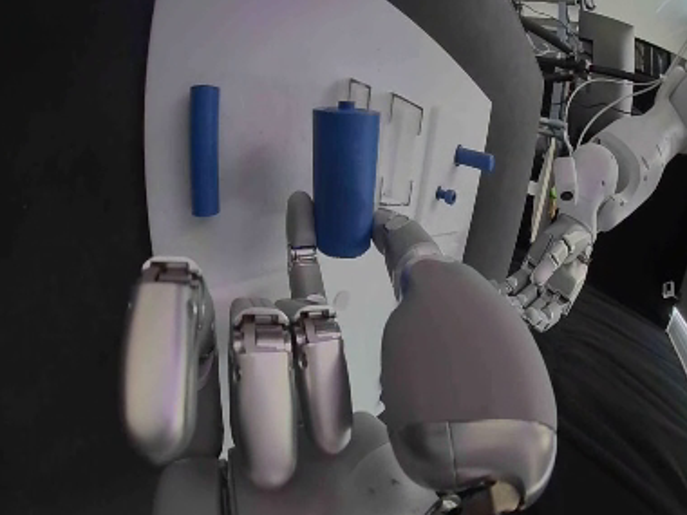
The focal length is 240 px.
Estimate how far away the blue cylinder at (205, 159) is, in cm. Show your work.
Physical span ≈ 4.9 cm
Edge pixels: (205, 85), (205, 215)
Span in the image = 215 - 85 = 130 px
Distance from the camera = focal length * physical span / span in the image = 240 * 4.9 / 130 = 9.0 cm
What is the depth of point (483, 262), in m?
0.442
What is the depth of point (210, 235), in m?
0.120
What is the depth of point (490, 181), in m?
0.362
